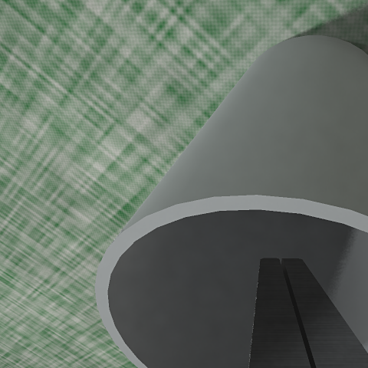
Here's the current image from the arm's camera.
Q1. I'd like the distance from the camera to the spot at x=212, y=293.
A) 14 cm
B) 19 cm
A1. A

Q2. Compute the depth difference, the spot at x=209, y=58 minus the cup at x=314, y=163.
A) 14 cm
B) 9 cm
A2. B

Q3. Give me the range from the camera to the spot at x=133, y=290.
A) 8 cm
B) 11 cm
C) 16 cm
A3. B

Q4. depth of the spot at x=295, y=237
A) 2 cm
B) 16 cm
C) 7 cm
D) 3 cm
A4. B

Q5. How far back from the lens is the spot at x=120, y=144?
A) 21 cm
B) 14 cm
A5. A

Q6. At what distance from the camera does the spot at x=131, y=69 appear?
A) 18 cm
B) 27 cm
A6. A

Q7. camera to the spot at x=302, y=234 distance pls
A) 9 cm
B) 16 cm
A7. B

